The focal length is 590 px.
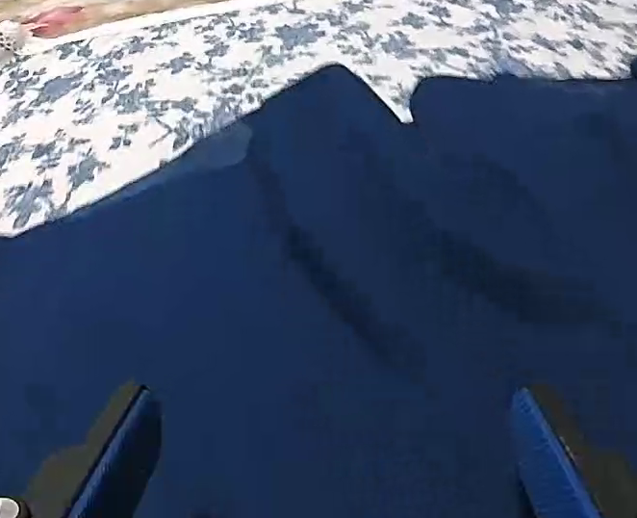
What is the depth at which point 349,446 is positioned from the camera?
0.157 meters

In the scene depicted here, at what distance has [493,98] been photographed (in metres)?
0.312

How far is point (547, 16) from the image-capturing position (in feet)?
1.766

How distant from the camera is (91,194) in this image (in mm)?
321

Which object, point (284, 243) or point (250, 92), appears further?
point (250, 92)

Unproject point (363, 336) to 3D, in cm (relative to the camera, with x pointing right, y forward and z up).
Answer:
(1.4, 18.5, -2.4)

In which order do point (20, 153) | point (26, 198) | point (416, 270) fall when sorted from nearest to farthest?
point (416, 270), point (26, 198), point (20, 153)

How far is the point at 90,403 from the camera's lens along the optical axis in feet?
0.580

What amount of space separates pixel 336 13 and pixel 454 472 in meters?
0.517

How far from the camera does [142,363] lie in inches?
7.34

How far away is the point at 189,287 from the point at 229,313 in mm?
23

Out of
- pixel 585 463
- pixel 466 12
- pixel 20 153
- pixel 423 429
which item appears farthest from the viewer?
pixel 466 12

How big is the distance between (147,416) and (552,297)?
144 millimetres

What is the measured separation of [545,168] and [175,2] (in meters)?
0.547

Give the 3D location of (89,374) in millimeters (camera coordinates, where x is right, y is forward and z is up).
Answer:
(-77, 187, -39)

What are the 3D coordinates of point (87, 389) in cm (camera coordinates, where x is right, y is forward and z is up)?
(-7.6, 18.2, -4.3)

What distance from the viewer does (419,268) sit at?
204 mm

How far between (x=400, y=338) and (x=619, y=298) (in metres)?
0.082

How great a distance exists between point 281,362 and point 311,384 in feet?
0.043

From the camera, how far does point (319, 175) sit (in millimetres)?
242

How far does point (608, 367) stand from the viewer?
0.169 meters

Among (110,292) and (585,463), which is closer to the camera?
(585,463)

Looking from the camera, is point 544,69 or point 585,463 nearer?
point 585,463
